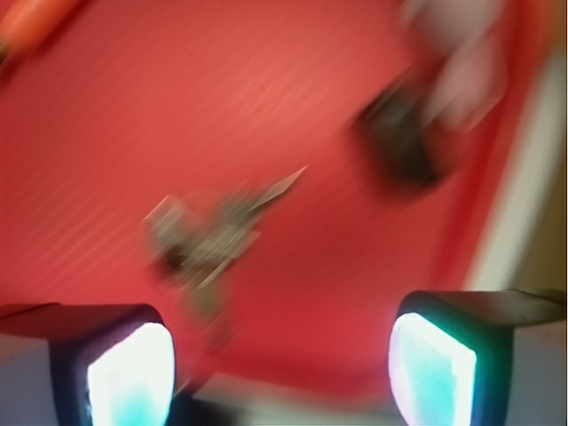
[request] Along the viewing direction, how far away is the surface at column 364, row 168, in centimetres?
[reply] It's roughly 17.8 cm from the lens.
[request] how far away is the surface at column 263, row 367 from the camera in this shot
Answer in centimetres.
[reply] Close to 19.9 cm.
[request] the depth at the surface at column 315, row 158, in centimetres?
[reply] Roughly 17.8 cm from the viewpoint.
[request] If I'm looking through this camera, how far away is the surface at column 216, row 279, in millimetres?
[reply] Somewhere near 189 mm.
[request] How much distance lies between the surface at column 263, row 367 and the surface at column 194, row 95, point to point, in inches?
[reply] That's roughly 7.2 in.
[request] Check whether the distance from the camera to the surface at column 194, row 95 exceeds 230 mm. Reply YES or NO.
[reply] NO
